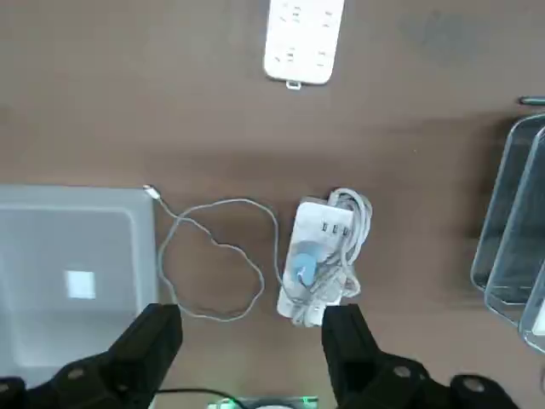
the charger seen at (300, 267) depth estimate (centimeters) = 41.9
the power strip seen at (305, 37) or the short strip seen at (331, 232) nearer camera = power strip
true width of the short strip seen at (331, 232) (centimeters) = 9.0
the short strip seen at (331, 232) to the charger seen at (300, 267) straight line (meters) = 0.064
